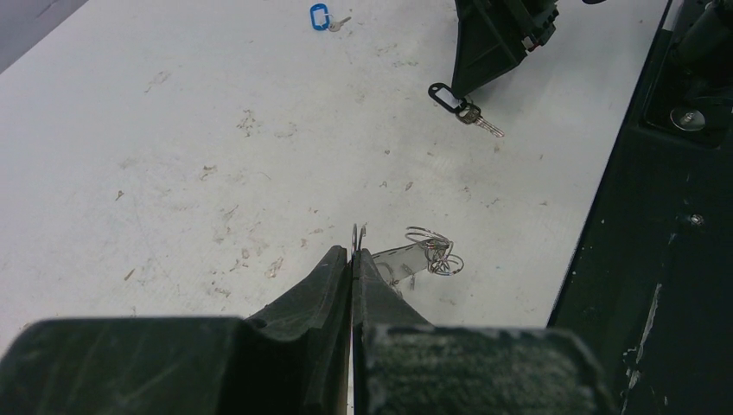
**Question:** hmm, the key at x=472, y=117... left of my hand or right? Answer in JSON.
**Answer:** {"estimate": "right"}

**Question:** fingertips to the key at x=472, y=117, forward component along the gripper's pointing direction only (centimeters)? Answer in JSON.
**Answer:** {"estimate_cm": 24.1}

